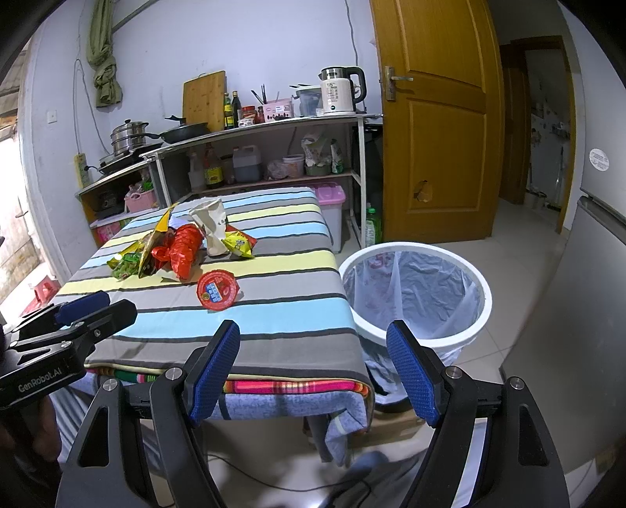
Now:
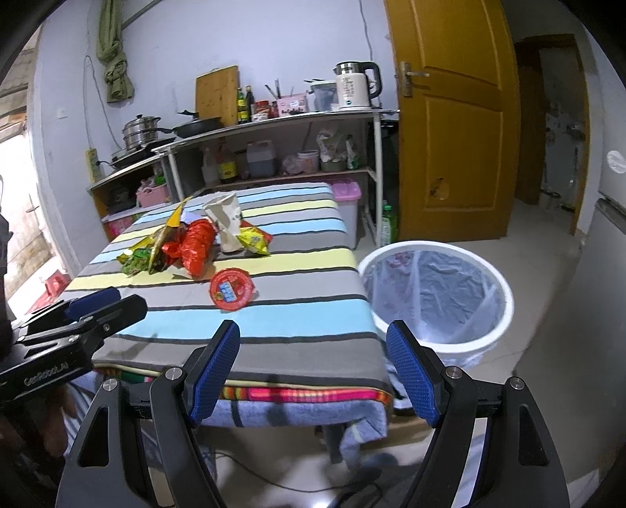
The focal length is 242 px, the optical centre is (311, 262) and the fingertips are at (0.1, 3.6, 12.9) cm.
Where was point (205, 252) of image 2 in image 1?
[192, 256]
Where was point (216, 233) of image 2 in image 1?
[203, 238]
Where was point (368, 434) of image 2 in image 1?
[350, 425]
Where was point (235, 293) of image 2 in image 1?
[221, 293]
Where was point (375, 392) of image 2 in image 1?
[353, 384]
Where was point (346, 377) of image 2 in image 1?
[325, 369]
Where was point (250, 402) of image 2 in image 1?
[237, 394]
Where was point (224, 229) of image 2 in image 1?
[210, 234]
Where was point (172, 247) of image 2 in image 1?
[161, 252]
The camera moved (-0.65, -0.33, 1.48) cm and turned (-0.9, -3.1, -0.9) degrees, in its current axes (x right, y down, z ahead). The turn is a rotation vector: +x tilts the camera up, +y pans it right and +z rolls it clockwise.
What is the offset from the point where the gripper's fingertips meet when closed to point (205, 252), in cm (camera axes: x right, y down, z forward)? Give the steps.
Same point in image 1: (192, 256)
Lens distortion: small
Without the rotation = (192, 256) rotated by (0.9, 3.1, 0.9) degrees = (208, 251)
Parallax in x = 208 - 205 = 3 px, too small to triangulate
Depth by eye: about 28.6 cm
Right of the camera: about -13.5 cm
Down from the camera: about -1.3 cm
Offset = (right, down, depth) - fingertips = (-13.5, -1.3, 28.6) - (0.1, 3.6, 12.9) = (-13.6, -4.9, 15.7) cm
Between the fingers? no
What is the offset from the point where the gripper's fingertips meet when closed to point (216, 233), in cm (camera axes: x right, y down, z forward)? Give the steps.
Same point in image 1: (203, 238)
Lens distortion: small
Without the rotation = (203, 238) rotated by (0.9, 3.1, 0.9) degrees = (219, 233)
Parallax in x = 219 - 216 = 3 px, too small to triangulate
Depth by eye: about 33.9 cm
Right of the camera: about -14.1 cm
Down from the camera: about -4.3 cm
Offset = (right, down, depth) - fingertips = (-14.1, -4.3, 33.9) - (0.1, 3.6, 12.9) = (-14.2, -7.9, 21.0) cm
Between the fingers? no
